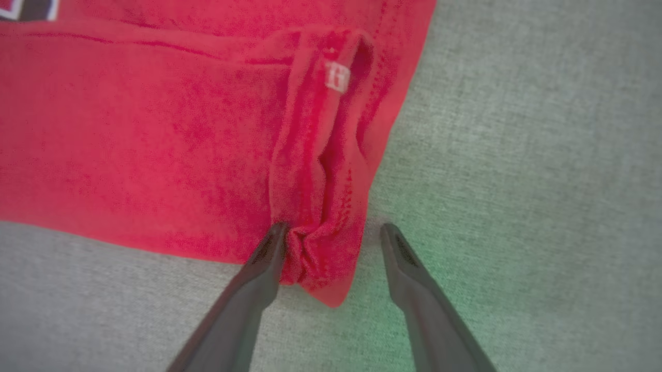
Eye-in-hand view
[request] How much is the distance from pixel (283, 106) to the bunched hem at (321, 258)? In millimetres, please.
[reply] 57
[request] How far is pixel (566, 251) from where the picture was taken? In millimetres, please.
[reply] 102
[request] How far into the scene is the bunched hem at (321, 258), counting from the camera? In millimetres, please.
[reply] 96
